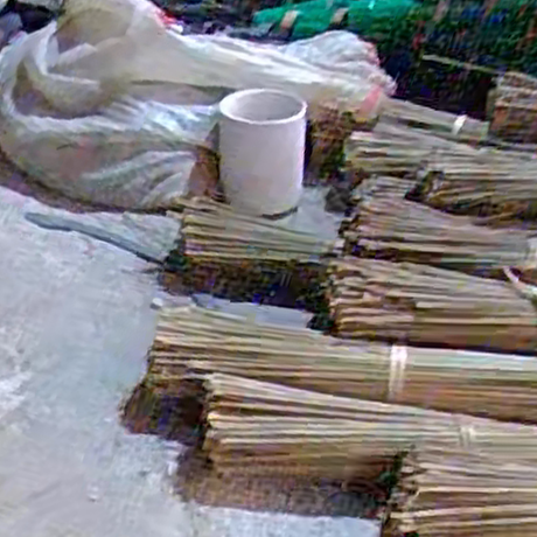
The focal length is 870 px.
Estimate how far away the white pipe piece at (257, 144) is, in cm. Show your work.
Endpoints: (262, 88), (262, 216)
Actual span ≈ 12.0 cm
Span in pixels = 216 − 88 = 128 px
Distance = focal length × actual span ÷ span in pixels = 870 × 12.0 ÷ 128 = 81.6 cm
